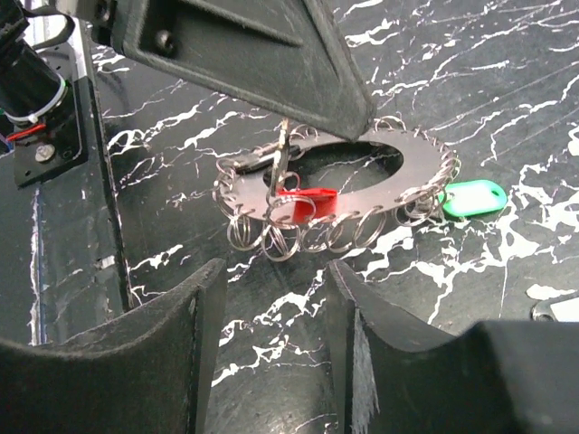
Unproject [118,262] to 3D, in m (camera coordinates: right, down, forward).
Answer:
(-0.129, 0.035, 0.297)

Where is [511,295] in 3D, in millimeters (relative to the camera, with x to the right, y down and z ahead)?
(125, 44, 217)

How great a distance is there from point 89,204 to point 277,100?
26.0cm

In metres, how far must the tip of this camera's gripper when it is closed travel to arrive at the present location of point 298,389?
0.107

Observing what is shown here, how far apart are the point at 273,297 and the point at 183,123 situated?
7.34 inches

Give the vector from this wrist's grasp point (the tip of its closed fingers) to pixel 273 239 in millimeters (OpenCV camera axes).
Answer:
(-5, -4, 121)

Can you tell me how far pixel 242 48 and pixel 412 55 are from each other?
236 millimetres

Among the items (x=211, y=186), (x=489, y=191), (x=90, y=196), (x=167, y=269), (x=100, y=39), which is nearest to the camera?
(x=100, y=39)

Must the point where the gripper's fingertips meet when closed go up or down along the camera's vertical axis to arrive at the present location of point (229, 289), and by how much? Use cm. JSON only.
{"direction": "down", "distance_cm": 2.9}

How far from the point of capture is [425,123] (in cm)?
28.7

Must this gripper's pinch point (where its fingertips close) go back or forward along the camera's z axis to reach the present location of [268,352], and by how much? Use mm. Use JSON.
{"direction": "forward", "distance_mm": 86}

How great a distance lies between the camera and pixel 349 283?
0.112 m

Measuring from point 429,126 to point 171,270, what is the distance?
21.3 cm

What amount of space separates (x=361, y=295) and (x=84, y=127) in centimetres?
36.7

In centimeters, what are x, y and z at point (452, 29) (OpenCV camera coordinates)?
(13.7, -15.7, 32.6)

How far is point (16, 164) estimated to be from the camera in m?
0.373

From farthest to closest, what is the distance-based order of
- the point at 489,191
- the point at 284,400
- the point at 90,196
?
the point at 90,196
the point at 489,191
the point at 284,400

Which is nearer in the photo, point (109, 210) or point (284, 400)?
point (284, 400)

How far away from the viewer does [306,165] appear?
11.58 inches

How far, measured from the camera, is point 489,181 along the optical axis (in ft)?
0.817

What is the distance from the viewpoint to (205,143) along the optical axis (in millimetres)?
331

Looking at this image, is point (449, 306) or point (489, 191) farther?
point (489, 191)

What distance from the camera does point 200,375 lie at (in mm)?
102

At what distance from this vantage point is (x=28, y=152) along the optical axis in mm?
378

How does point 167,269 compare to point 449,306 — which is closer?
point 449,306

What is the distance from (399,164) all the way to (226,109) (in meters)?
0.160

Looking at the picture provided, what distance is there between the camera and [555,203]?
23.5 cm
